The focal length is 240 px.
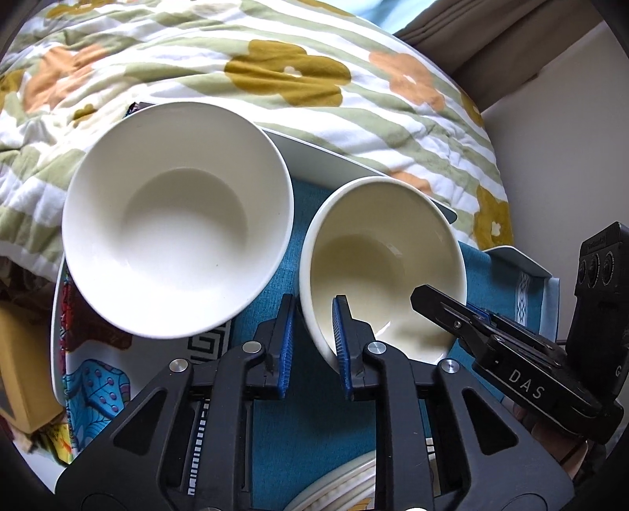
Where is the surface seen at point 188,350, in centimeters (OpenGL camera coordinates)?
(-7.6, -6.5, -11.9)

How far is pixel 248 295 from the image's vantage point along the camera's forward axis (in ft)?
0.300

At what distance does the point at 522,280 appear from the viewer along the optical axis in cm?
28.6

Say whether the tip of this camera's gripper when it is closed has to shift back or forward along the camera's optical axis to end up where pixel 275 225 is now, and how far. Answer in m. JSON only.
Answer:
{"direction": "back", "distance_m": 0.020}

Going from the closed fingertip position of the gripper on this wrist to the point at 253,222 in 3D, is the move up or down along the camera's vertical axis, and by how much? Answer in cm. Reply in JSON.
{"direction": "up", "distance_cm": 4.5}

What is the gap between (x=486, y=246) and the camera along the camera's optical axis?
555 millimetres

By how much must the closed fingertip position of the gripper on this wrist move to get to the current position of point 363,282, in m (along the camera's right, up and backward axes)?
(0.033, 0.006, -0.031)

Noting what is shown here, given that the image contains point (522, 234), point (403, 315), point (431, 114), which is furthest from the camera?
point (522, 234)

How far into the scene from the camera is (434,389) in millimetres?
61

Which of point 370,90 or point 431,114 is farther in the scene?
point 431,114

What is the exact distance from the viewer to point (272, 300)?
148 mm

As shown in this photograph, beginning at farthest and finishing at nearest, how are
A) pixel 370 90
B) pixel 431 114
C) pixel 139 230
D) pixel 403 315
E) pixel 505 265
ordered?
pixel 431 114
pixel 370 90
pixel 505 265
pixel 403 315
pixel 139 230

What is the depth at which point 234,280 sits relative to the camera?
12.4 centimetres

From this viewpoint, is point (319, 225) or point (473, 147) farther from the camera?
point (473, 147)

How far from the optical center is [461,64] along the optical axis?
76.5 centimetres

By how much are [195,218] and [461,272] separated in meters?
0.174

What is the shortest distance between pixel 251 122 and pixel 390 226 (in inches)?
4.15

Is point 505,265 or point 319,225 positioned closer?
point 319,225

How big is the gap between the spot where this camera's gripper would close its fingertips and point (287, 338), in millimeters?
46

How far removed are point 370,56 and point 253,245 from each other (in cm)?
73.1

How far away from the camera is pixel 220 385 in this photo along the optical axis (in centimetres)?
5.8

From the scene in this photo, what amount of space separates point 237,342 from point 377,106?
0.560 metres

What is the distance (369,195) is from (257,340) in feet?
0.308

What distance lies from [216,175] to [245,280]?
0.070 meters

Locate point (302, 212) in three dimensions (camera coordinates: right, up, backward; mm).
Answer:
(-9, 20, -167)

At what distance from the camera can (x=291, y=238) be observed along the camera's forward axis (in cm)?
16.1

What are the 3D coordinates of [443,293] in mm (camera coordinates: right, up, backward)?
(80, -33, -135)
